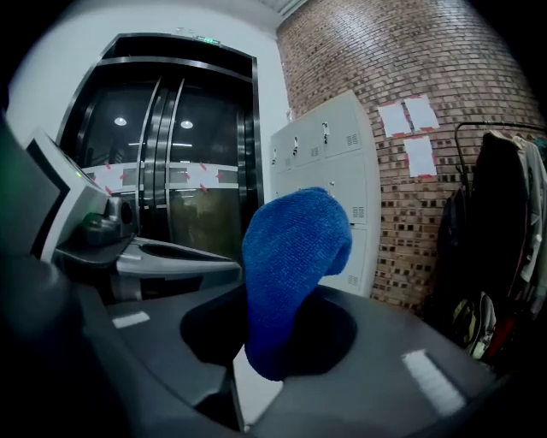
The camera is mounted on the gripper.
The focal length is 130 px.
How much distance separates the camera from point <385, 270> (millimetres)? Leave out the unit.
854

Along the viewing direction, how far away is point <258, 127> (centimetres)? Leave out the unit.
128.7

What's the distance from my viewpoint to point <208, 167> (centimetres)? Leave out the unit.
121.2

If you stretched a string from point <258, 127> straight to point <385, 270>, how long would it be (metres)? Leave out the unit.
1.893

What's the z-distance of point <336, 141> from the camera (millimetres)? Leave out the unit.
760

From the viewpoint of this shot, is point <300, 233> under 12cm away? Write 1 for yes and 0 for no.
1

